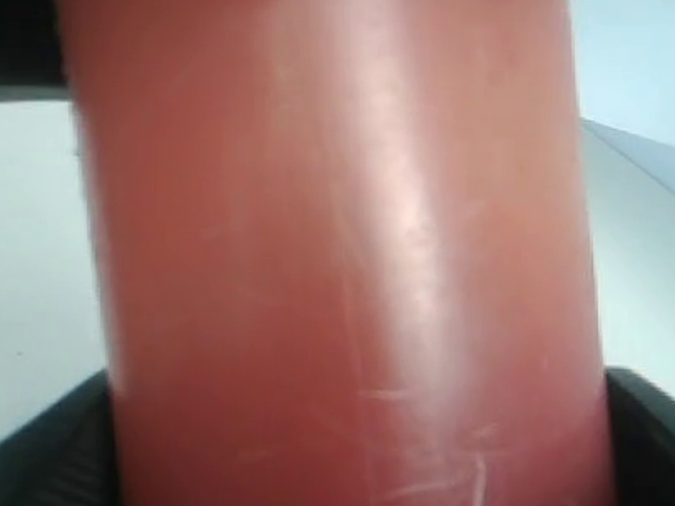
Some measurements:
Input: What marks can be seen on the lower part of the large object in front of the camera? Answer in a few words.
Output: thin, pale scratches
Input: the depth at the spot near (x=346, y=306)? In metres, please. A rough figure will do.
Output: 0.08 m
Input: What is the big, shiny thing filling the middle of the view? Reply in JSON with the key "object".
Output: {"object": "a smooth, glossy, cylinder-like object, exact type unclear"}
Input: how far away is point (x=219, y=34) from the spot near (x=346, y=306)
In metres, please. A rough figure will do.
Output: 0.03 m
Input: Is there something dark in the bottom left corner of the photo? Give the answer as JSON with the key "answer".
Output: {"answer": "yes"}
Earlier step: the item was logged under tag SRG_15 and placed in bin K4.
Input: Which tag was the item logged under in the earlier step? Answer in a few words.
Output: SRG_15
